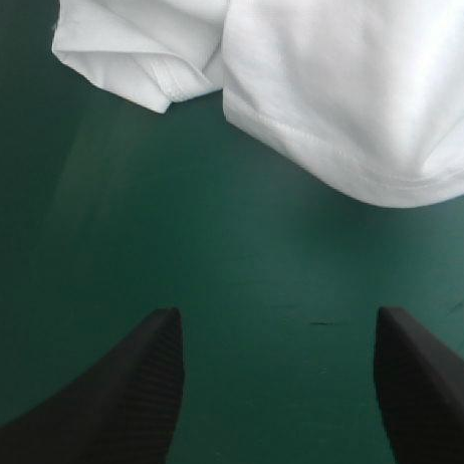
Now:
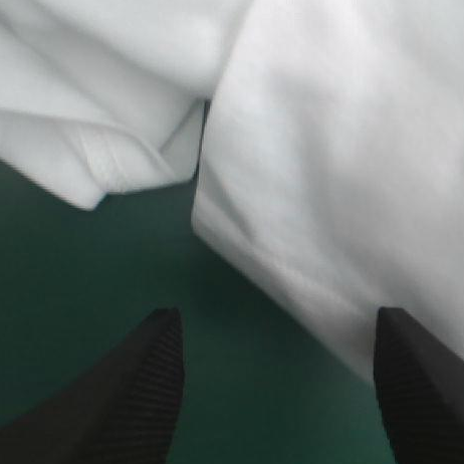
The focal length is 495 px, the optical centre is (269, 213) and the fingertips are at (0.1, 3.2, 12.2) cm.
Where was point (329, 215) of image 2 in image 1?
[300, 84]
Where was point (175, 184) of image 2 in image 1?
[213, 91]
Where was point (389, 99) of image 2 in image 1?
[323, 5]
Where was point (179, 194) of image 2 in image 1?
[213, 100]
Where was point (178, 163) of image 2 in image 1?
[214, 78]
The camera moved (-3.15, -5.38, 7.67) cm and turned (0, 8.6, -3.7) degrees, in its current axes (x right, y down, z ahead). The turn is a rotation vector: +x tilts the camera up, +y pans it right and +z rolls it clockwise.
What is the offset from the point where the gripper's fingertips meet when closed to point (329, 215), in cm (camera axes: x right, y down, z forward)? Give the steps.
In image 1: (300, 84)
Lens distortion: small
Corrected for the turn = (300, 84) rotated by (0, -8.6, 3.7) degrees = (234, 84)
Parallax in y = 84 − 215 = -131 px
Pixels from centre = 84 − 213 = -129 px
Depth = (focal length × move down − pixels from centre × move ahead) ÷ parallax = (495 × (-5.38) − (-129) × 7.67) ÷ (-131) = (-2663.1 − (-989.43)) ÷ (-131) = -1673.67 ÷ (-131) = 12.8 cm
Right of the camera = (x − centre x) × depth ÷ focal length = (329 − 269) × 12.8 ÷ 495 = 1.6 cm
Down from the camera = (y − centre y) × depth ÷ focal length = (215 − 213) × 12.8 ÷ 495 = 0.1 cm
From the fingertips = (right, down, depth) − fingertips = (1.6, 0.1, 12.8) − (0.1, 3.2, 12.2) = (1.5, -3.1, 0.6) cm
Between the fingers? no
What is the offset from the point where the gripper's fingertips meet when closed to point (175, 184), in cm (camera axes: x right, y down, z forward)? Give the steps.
In image 1: (213, 91)
Lens distortion: small
Corrected for the turn = (213, 91) rotated by (0, -8.6, 3.7) degrees = (144, 82)
Parallax in y = 82 − 184 = -102 px
Pixels from centre = 82 − 213 = -131 px
Depth = (focal length × move down − pixels from centre × move ahead) ÷ parallax = (495 × (-5.38) − (-131) × 7.67) ÷ (-102) = (-2663.1 − (-1004.77)) ÷ (-102) = -1658.33 ÷ (-102) = 16.3 cm
Right of the camera = (x − centre x) × depth ÷ focal length = (175 − 269) × 16.3 ÷ 495 = -3.1 cm
Down from the camera = (y − centre y) × depth ÷ focal length = (184 − 213) × 16.3 ÷ 495 = -1.0 cm
From the fingertips = (right, down, depth) − fingertips = (-3.1, -1.0, 16.3) − (0.1, 3.2, 12.2) = (-3.2, -4.2, 4.1) cm
Between the fingers? no
